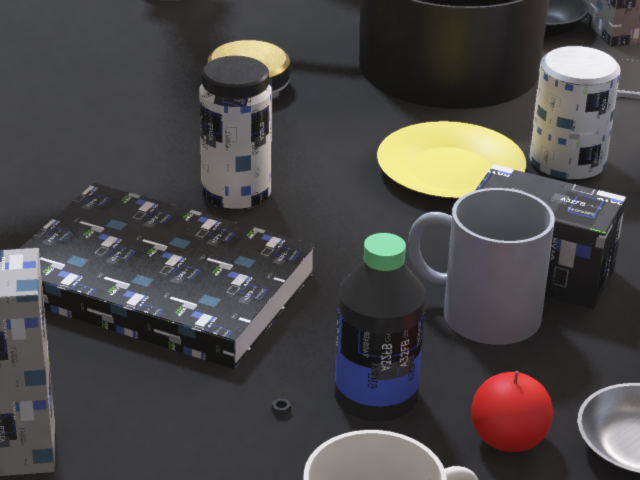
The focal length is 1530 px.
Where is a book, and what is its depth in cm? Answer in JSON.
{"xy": [168, 273], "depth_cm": 126.7}
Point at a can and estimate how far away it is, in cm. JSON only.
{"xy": [574, 113], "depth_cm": 141.6}
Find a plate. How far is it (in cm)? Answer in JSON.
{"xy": [446, 157], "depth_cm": 148.4}
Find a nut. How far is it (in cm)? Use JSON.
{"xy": [280, 410], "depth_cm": 116.0}
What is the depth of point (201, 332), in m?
1.204
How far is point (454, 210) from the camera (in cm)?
122.7
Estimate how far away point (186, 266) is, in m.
1.276
